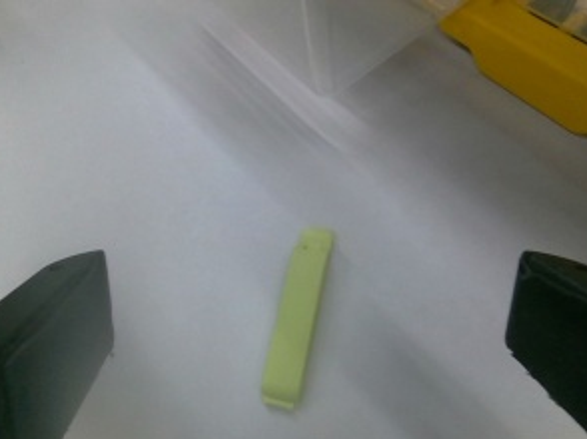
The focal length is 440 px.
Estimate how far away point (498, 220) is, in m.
0.163
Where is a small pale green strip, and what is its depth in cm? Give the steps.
Pixel: (298, 318)
Edges: (277, 406), (315, 228)
Size in pixels = sqrt((315 - 277)^2 + (406 - 228)^2) = 182 px
True size: about 6.7 cm
Depth = focal length * true size / size in pixels = 440 * 6.7 / 182 = 16.2 cm
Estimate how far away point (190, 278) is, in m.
0.176
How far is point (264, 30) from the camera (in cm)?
22.8
